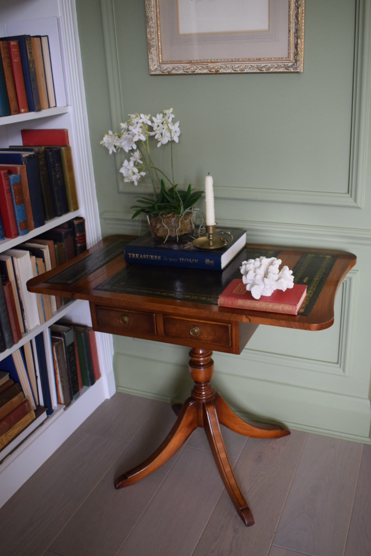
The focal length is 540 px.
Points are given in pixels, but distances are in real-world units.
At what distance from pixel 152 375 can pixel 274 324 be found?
1.14 metres

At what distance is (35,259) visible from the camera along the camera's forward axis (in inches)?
79.8

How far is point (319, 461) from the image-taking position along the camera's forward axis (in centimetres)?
207

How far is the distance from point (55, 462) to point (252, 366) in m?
0.88

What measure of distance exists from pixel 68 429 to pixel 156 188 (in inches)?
42.3

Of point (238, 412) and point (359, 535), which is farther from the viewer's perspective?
point (238, 412)

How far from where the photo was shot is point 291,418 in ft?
7.39

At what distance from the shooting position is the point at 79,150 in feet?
7.15

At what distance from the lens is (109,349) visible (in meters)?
2.51

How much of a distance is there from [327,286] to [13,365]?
1181mm

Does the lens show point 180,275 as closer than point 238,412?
Yes

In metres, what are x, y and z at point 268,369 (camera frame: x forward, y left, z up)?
(2.24, -0.34, -0.38)

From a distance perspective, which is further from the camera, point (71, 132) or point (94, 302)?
point (71, 132)

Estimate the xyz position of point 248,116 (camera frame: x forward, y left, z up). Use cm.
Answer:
(192, -22, 57)

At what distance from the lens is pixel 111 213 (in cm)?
229

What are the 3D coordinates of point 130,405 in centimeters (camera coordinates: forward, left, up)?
(247, 25, -58)

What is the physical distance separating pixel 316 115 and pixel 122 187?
816 millimetres

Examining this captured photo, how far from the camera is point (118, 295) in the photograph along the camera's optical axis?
164 cm

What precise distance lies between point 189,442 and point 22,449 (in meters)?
0.65

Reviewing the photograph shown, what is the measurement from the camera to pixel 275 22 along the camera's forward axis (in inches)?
69.2

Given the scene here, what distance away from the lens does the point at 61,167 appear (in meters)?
2.11
